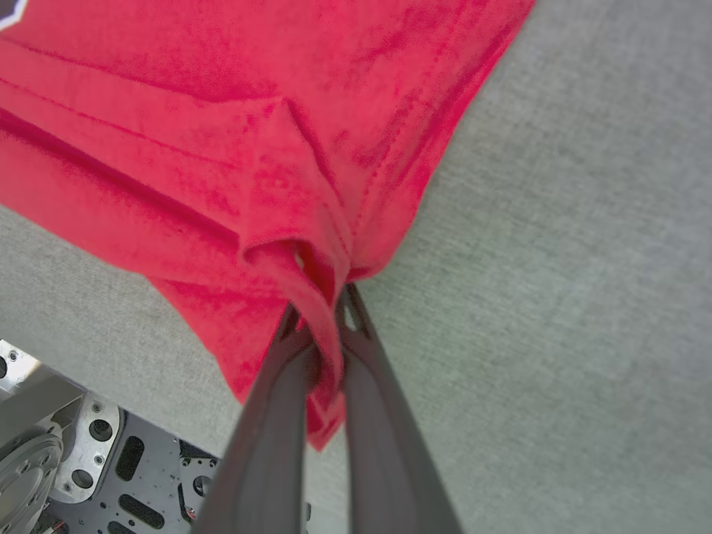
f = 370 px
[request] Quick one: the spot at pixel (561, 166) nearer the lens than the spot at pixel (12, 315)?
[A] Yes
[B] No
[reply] A
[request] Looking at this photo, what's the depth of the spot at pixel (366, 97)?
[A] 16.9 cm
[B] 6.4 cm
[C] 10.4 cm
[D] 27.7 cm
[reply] C
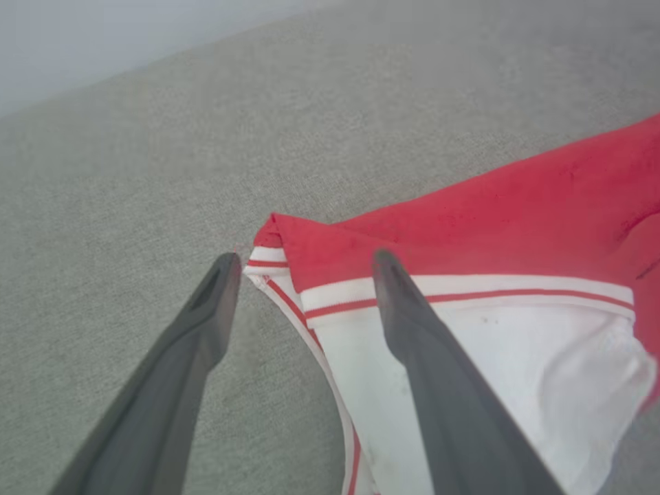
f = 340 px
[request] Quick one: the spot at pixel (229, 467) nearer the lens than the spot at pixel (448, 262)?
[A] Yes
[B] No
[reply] A
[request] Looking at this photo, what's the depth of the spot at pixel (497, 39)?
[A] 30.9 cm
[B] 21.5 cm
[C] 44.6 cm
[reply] A
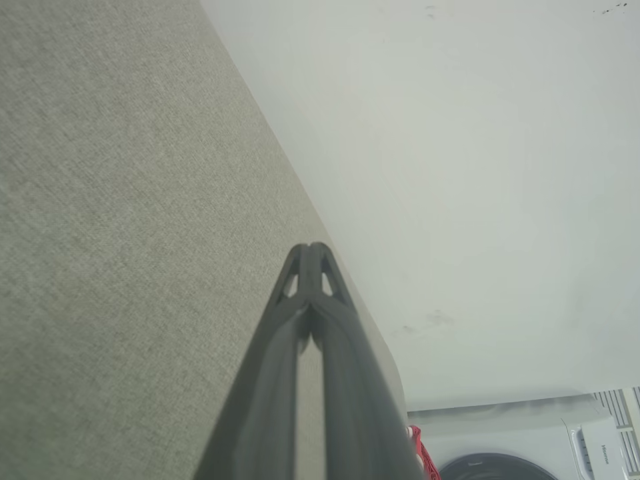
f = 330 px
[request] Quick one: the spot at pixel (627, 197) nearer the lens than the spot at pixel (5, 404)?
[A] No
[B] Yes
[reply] A
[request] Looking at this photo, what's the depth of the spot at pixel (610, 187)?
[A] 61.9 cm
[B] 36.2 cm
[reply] A
